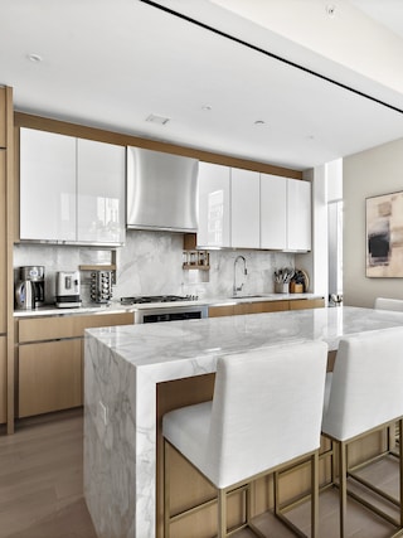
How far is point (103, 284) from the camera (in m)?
3.64
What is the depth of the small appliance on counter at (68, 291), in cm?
328.7
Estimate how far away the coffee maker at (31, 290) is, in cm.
322.0
